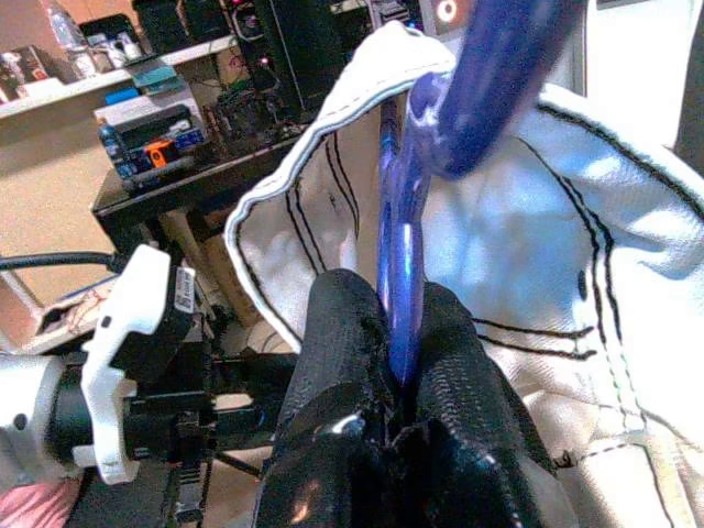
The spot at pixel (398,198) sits 6.9 cm from the camera.
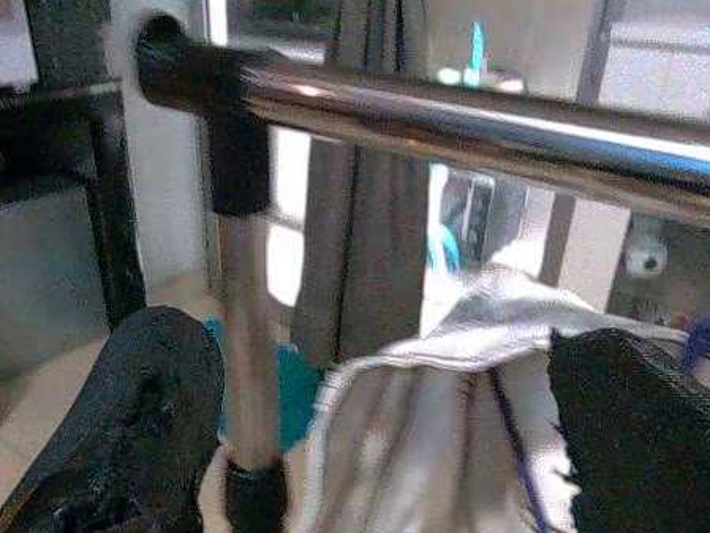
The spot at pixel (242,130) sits 25.2 cm from the camera.
